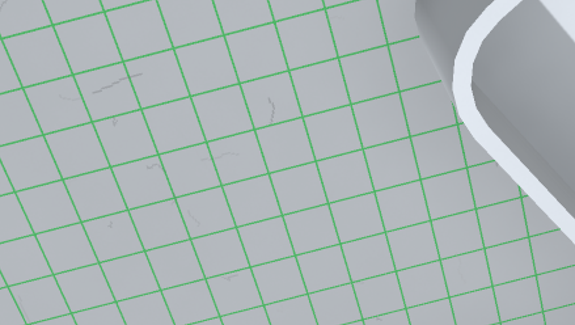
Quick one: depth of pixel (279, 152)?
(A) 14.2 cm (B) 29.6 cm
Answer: B
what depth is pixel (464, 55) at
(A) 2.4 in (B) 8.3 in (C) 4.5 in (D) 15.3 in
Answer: B
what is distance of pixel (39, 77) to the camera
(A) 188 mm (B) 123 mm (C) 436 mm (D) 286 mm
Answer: D
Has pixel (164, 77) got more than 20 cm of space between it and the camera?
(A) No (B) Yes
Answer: B
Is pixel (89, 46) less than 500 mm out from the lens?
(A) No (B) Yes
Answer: B
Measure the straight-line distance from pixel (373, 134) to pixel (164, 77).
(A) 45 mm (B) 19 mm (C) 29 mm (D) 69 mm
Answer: D
